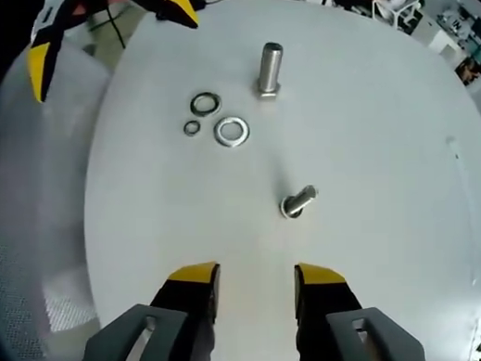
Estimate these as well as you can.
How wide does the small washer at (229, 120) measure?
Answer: 3.5 cm
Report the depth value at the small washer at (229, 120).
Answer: 19.7 cm
